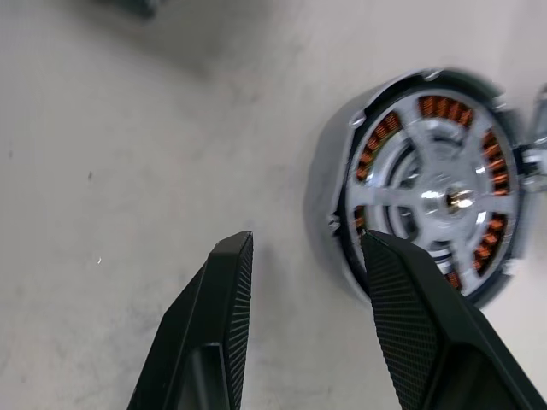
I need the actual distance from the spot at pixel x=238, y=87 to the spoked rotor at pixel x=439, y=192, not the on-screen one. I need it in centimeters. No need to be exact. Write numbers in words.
nine centimetres
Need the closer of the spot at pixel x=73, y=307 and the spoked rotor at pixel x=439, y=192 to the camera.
the spot at pixel x=73, y=307
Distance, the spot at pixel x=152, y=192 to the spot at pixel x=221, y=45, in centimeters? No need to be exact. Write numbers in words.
six centimetres
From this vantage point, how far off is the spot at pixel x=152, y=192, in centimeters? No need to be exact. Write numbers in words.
twelve centimetres
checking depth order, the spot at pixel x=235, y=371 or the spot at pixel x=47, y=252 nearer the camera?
the spot at pixel x=235, y=371
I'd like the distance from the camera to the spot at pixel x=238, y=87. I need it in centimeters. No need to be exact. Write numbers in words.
thirteen centimetres
